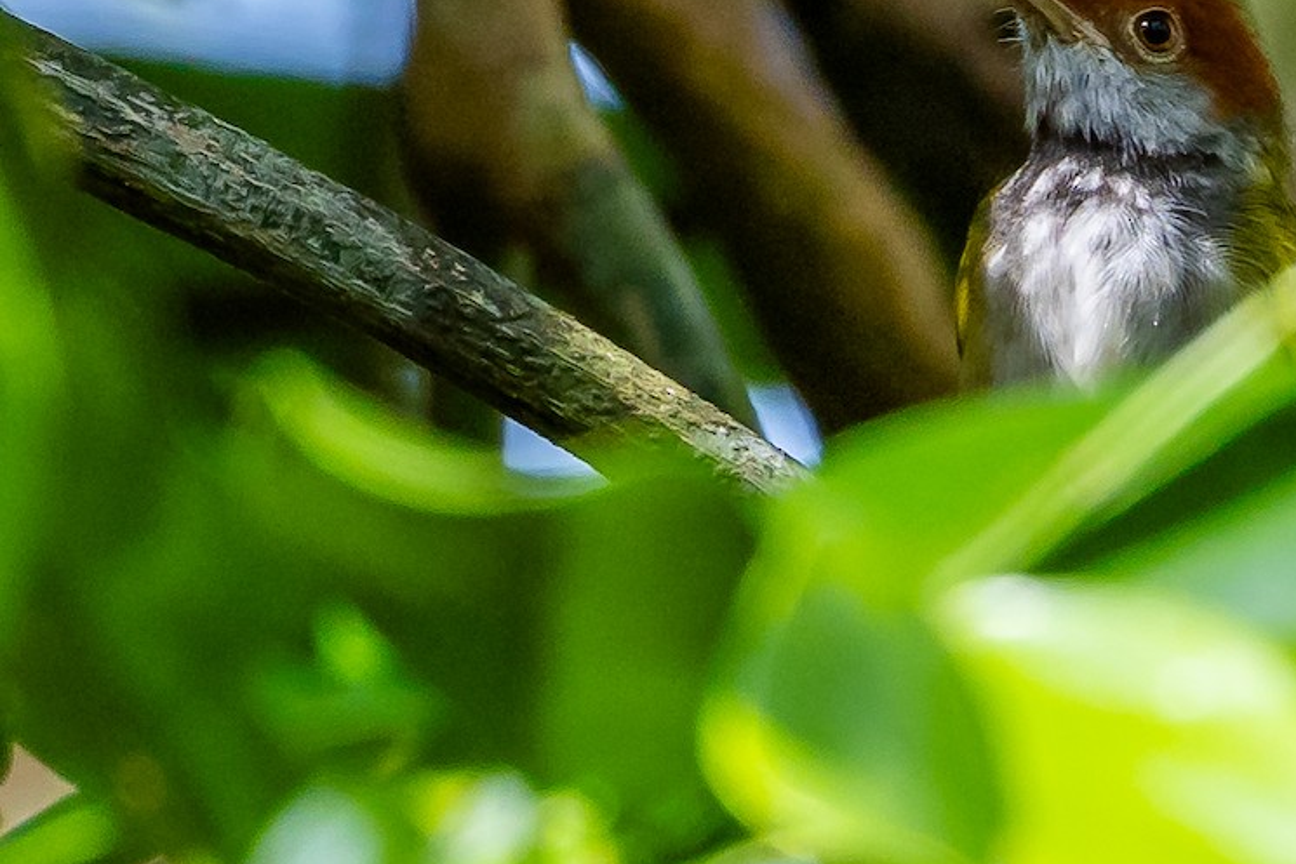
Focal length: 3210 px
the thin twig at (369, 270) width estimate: 1.1 centimetres
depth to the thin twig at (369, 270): 30.9 centimetres
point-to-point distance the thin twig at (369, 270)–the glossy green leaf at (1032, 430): 8.6 centimetres
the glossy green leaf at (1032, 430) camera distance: 25.4 centimetres
